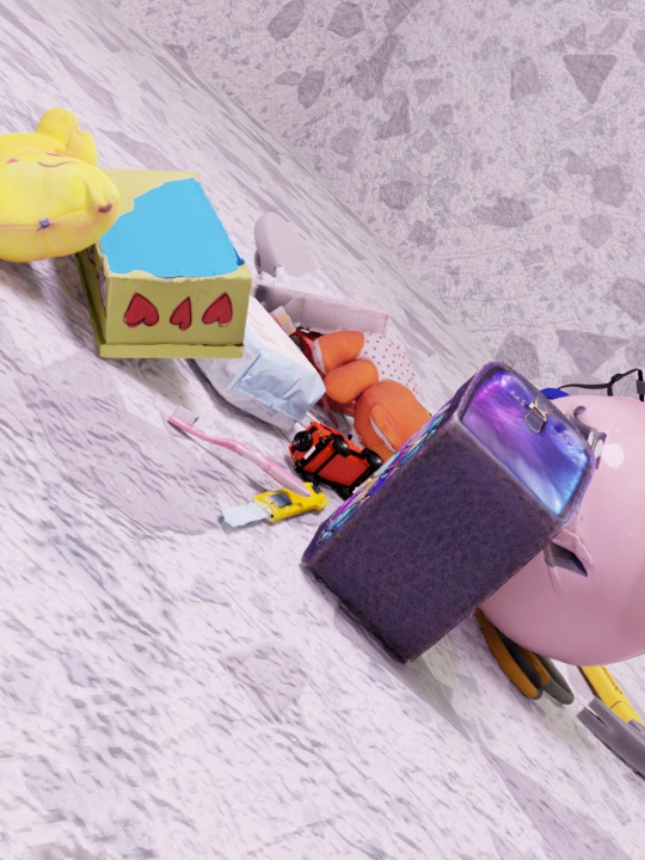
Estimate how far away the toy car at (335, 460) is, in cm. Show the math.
Opposite edges: (294, 434), (367, 478)
True size parallel to the image plane: about 7.9 cm
Apparent size = sqrt((367 - 294)^2 + (478 - 434)^2) = 85 px
Focal length: about 1100 px
Depth = focal length * true size / apparent size = 1100 * 7.9 / 85 = 102.2 cm
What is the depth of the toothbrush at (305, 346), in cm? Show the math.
Opposite edges: (280, 307), (337, 420)
True size parallel to the image plane: about 13.4 cm
Apparent size = sqrt((337 - 280)^2 + (420 - 307)^2) = 127 px
Depth = focal length * true size / apparent size = 1100 * 13.4 / 127 = 116.1 cm
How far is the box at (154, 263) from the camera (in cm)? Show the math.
Opposite edges: (163, 171), (163, 358)
True size parallel to the image plane: about 15.9 cm
Apparent size = 358 - 171 = 187 px
Depth = focal length * true size / apparent size = 1100 * 15.9 / 187 = 93.5 cm
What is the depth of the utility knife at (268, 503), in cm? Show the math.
Opposite edges: (220, 515), (328, 498)
True size parallel to the image plane: about 8.7 cm
Apparent size = sqrt((328 - 220)^2 + (515 - 498)^2) = 109 px
Depth = focal length * true size / apparent size = 1100 * 8.7 / 109 = 87.8 cm
